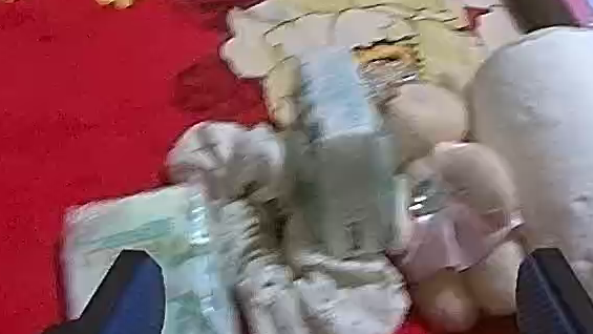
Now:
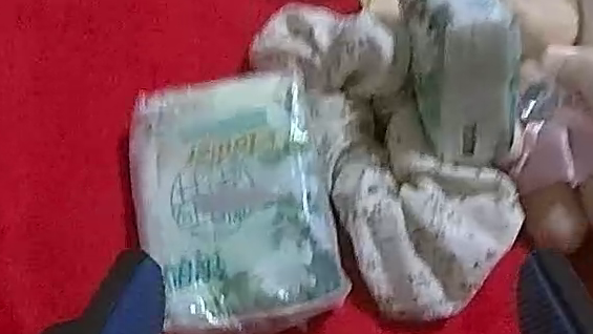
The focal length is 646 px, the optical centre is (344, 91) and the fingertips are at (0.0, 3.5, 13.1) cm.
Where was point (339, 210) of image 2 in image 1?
[241, 302]
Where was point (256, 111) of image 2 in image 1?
[164, 221]
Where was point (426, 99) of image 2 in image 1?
[311, 204]
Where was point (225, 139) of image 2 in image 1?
[138, 244]
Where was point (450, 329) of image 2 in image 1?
out of view
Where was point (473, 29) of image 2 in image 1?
[345, 142]
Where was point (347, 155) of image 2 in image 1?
[249, 253]
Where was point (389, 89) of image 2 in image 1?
[284, 195]
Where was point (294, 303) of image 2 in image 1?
out of view
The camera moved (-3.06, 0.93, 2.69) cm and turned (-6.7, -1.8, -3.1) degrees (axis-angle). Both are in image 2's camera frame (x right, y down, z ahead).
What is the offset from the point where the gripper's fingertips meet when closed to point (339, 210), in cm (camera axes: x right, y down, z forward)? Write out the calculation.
Same point in image 1: (241, 302)
Lens distortion: too large to triangulate
Depth by eye ≈ 19.7 cm
Right of the camera = (x − centre x) × depth / focal length = (339 − 344) × 19.7 / 646 = -0.2 cm
Down from the camera = (y − centre y) × depth / focal length = (210 − 91) × 19.7 / 646 = 3.6 cm
Offset = (right, down, depth) − fingertips = (-0.2, 3.6, 19.7) − (0.0, 3.5, 13.1) = (-0.2, 0.1, 6.6) cm
Between the fingers? no
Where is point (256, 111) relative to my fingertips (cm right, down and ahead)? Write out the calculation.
Same point in image 1: (164, 221)
Lens distortion: too large to triangulate
Depth by eye ≈ 19.0 cm
Right of the camera = (x − centre x) × depth / focal length = (256 − 344) × 19.0 / 646 = -2.6 cm
Down from the camera = (y − centre y) × depth / focal length = (111 − 91) × 19.0 / 646 = 0.6 cm
Offset = (right, down, depth) − fingertips = (-2.6, 0.6, 19.0) − (0.0, 3.5, 13.1) = (-2.6, -2.9, 5.9) cm
Between the fingers? no
